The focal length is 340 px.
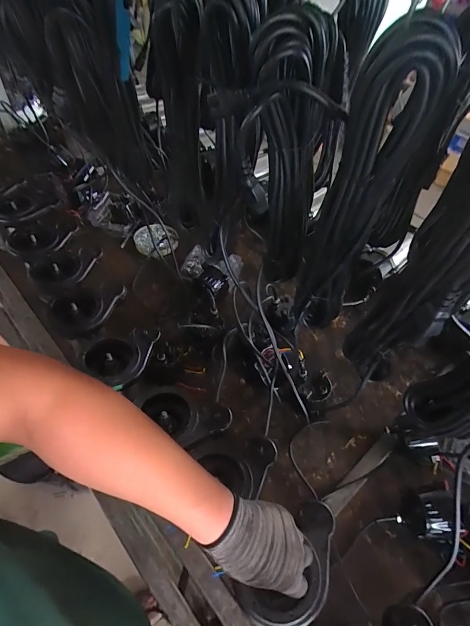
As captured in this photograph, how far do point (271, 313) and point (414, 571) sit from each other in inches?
24.42

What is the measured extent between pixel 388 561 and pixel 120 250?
1057mm

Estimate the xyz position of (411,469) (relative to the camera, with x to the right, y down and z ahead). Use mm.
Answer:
(387, 344, 726)

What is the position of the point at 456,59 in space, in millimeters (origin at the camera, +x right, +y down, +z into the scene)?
(155, -176, 252)

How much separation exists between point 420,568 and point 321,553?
30.5 centimetres

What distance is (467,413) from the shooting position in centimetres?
35.1

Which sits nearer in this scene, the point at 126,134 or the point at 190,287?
the point at 126,134

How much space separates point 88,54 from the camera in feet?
1.863

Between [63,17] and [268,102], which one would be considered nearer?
[268,102]

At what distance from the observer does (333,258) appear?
1.284ft

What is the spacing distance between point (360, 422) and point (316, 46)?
0.722 m

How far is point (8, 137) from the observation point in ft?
4.849

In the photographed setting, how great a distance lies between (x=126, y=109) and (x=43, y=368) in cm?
55.6

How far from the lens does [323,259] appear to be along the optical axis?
400mm

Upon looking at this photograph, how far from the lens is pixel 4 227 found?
90.5cm

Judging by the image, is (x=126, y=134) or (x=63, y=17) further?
(x=126, y=134)

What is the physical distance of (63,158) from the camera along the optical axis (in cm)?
130.3

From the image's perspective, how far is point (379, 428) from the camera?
2.583ft

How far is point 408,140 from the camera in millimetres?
280

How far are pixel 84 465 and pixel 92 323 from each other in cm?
40.3

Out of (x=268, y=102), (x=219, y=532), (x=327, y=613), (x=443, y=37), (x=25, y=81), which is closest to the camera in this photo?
(x=443, y=37)

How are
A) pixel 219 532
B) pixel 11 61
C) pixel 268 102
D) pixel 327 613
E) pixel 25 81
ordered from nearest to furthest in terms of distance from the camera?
1. pixel 268 102
2. pixel 219 532
3. pixel 327 613
4. pixel 25 81
5. pixel 11 61

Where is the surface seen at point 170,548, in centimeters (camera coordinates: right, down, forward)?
(-11.9, 43.4, 60.1)
